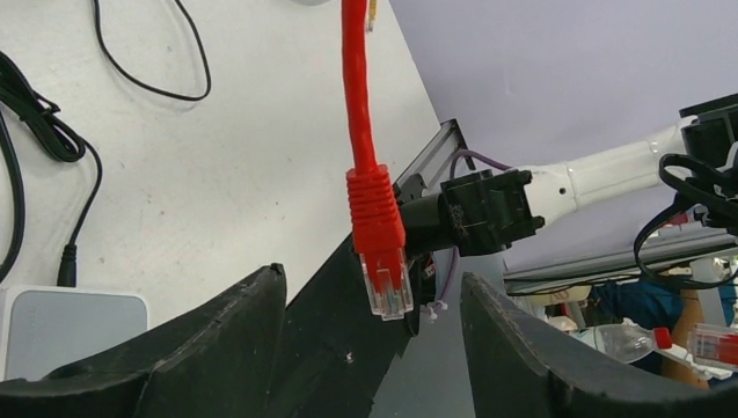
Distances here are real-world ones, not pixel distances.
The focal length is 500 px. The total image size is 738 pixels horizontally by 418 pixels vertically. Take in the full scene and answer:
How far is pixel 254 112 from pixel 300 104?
0.221ft

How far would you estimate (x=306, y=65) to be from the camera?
0.501 meters

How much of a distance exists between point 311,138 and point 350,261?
0.123 meters

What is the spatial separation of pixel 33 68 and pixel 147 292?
0.137 m

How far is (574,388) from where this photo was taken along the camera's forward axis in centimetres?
6.2

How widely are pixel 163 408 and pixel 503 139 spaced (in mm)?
775

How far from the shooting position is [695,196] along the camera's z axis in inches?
11.50

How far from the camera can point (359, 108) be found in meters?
0.120

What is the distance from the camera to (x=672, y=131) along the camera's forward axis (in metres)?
0.474

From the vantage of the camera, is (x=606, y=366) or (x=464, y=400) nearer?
(x=606, y=366)

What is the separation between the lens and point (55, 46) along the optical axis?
0.291 meters

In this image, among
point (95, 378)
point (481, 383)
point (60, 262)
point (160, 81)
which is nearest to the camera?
point (95, 378)

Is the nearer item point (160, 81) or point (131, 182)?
point (131, 182)

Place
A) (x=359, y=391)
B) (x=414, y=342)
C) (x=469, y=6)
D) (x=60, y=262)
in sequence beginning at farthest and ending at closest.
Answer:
(x=469, y=6), (x=414, y=342), (x=359, y=391), (x=60, y=262)

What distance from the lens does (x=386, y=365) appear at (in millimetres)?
489

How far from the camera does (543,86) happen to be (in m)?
0.733

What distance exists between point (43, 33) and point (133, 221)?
0.115m

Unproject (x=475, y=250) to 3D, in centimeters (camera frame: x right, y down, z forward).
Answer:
(10.5, 4.1, 48.9)

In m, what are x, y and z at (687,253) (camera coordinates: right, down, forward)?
(0.471, 0.065, 0.717)

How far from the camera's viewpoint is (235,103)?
1.323 feet

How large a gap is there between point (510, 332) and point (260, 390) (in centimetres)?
6.4

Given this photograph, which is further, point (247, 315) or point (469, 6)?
point (469, 6)

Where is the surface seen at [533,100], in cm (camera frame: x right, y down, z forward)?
(24.7, -16.3, 74.7)
